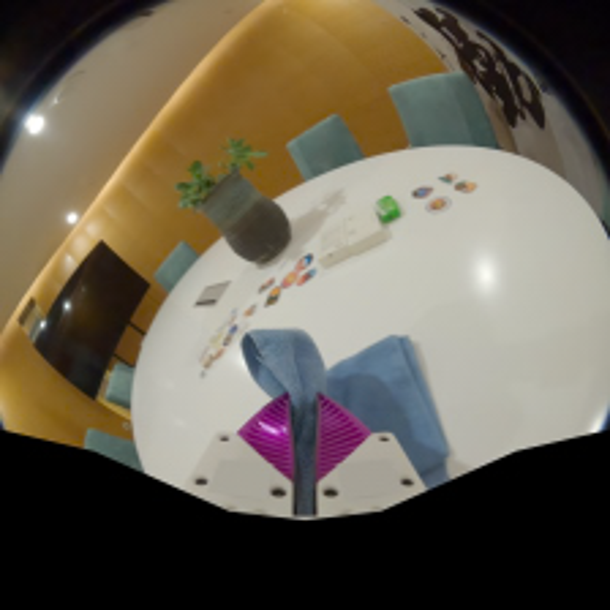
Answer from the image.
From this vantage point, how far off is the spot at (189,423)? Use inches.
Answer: Estimated at 19.4 inches.
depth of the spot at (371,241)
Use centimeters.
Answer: Estimated at 44.2 centimeters.
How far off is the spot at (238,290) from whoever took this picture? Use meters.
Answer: I'd say 0.782 meters.
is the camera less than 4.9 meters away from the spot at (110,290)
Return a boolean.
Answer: True
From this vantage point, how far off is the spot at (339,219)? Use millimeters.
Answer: 626 millimeters, roughly.
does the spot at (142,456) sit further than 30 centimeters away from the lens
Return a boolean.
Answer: True
